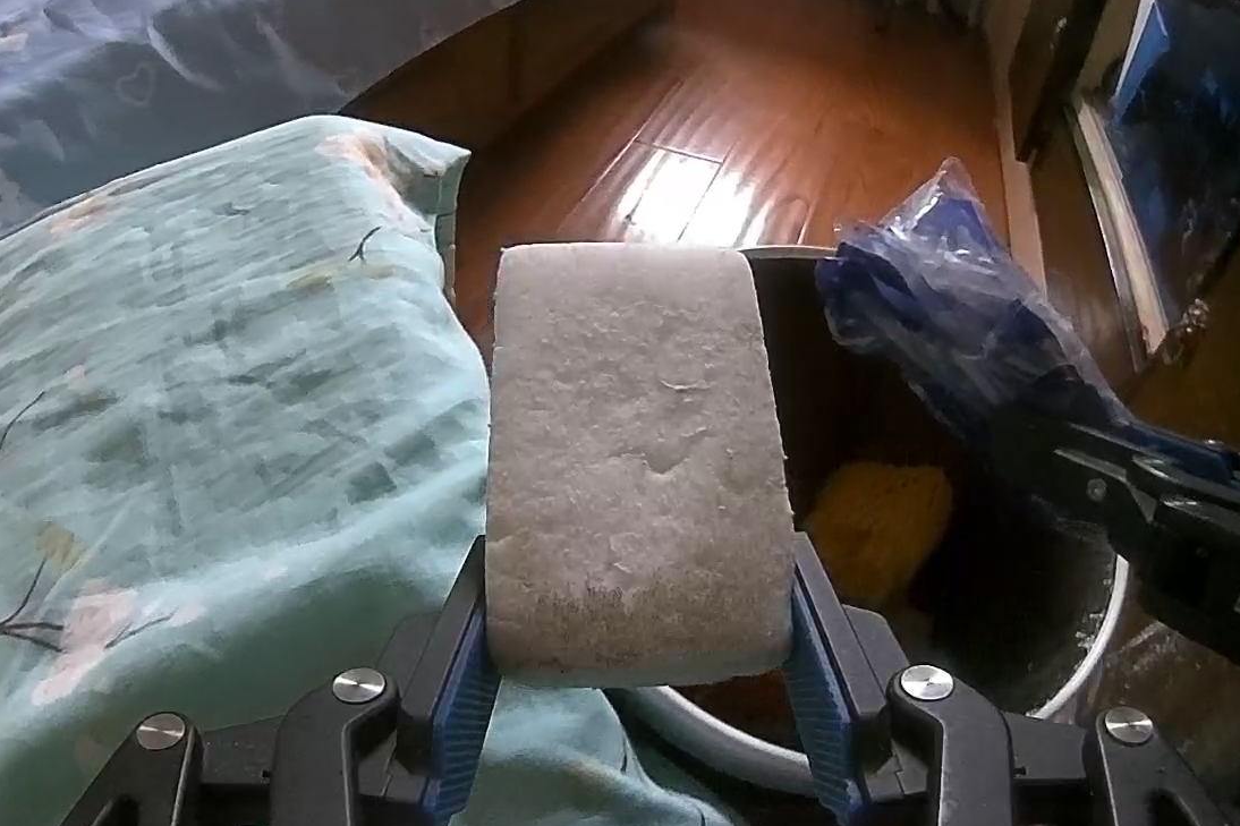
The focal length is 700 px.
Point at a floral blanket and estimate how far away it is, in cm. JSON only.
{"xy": [163, 450], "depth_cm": 17.0}
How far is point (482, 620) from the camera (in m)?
0.09
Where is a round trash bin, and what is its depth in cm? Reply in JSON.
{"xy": [1013, 603], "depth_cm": 23.1}
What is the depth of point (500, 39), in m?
0.90
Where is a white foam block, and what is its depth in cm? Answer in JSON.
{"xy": [635, 450], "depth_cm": 10.2}
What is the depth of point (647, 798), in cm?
12.6
